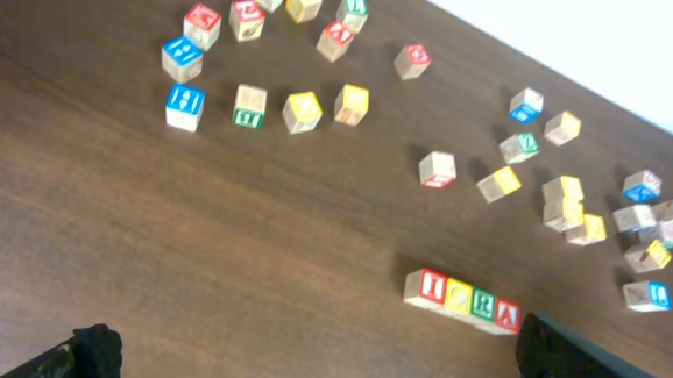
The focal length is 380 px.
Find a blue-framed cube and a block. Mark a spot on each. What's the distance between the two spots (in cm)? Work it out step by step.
Blue-framed cube: at (525, 105), depth ≈ 53.3 cm
Block: at (182, 52), depth ≈ 38.5 cm
Offset across the image ≈ 43.8 cm
Depth offset = 53.3 − 38.5 = 14.8 cm
Distance = √(offset across the image² + depth offset²) = √(43.8² + 14.8²) = 46.2 cm
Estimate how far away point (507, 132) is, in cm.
54.0
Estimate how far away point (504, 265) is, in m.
0.456
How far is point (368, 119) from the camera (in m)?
0.470
